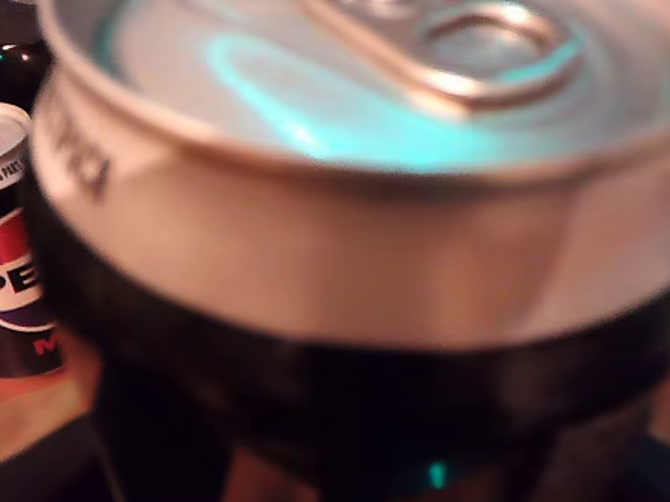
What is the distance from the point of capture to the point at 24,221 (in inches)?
10.33

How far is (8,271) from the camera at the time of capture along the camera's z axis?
0.875ft

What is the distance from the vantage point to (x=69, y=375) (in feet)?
1.032

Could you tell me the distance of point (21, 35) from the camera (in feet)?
1.071
